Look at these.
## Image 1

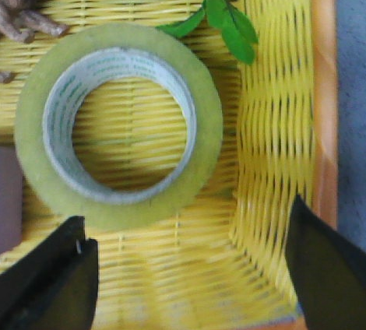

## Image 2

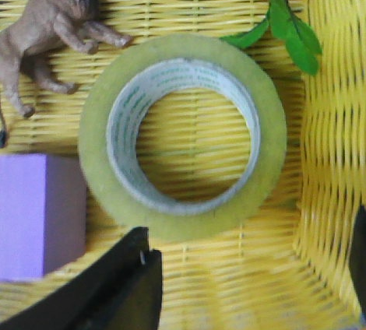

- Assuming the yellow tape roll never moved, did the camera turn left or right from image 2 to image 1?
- Right.
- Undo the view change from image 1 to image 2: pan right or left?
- Right.
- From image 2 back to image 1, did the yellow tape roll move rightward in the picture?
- No.
